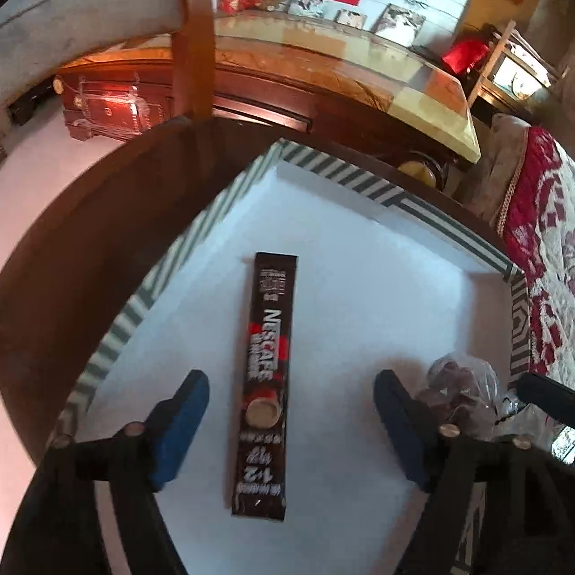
Tell me how wide the long dark coffee stick sachet located at <266, 383> is. Give it in mm. No need to be exact.
=> 22
I want the one farther from the camera, the shallow white tray located at <384, 262> or the long dark coffee stick sachet located at <266, 383>.
=> shallow white tray
